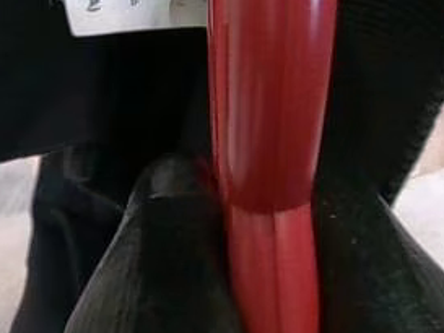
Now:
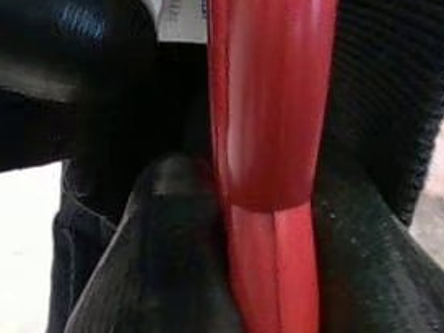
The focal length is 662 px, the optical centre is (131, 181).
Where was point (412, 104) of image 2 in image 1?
on the gripper
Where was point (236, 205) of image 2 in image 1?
on the gripper
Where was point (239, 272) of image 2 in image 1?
on the gripper
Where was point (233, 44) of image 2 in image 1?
on the gripper
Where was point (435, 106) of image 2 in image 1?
on the gripper
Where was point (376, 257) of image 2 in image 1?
on the gripper
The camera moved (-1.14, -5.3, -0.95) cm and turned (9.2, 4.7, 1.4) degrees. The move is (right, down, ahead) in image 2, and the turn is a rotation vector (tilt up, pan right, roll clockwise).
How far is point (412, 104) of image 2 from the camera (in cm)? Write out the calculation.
Same point in image 1: it moves with the camera, so can't triangulate
Depth ≈ 7.8 cm
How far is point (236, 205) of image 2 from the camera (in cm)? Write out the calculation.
Same point in image 1: it moves with the camera, so can't triangulate
Depth ≈ 6.1 cm
